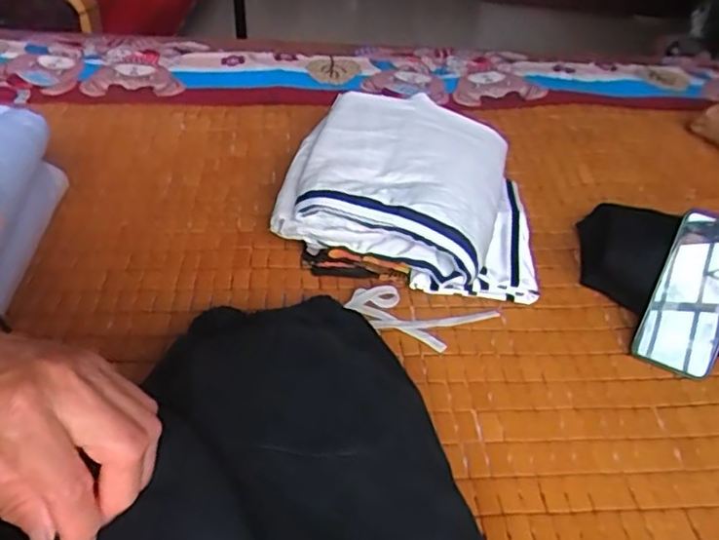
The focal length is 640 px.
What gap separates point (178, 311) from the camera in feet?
2.26

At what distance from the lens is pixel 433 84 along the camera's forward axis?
111.1cm

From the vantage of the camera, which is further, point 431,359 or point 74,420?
point 431,359

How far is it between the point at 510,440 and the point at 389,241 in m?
0.24

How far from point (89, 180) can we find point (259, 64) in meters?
0.41

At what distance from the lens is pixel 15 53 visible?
3.721ft

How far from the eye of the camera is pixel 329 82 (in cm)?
110.5

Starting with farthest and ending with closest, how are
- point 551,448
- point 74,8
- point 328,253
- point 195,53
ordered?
point 74,8 > point 195,53 > point 328,253 > point 551,448

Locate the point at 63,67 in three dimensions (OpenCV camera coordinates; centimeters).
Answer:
(-50.7, -34.7, 109.9)

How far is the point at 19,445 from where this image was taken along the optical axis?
0.25m

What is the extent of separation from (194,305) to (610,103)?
763 mm

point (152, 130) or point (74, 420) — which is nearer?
point (74, 420)

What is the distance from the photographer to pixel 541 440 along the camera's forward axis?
59.5cm

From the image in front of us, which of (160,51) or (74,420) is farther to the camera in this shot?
(160,51)

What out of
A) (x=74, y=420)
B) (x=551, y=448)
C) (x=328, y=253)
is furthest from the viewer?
(x=328, y=253)

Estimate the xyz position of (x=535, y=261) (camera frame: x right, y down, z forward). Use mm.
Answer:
(214, -10, 779)

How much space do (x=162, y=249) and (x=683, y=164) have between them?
715mm

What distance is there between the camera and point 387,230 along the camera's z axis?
690mm

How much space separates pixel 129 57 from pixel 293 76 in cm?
31.4

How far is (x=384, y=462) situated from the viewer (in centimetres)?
43.6

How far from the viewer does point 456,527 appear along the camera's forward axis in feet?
1.37

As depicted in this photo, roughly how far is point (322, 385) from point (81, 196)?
0.54 metres

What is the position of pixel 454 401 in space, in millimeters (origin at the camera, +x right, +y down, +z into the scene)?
(92, 128, 624)
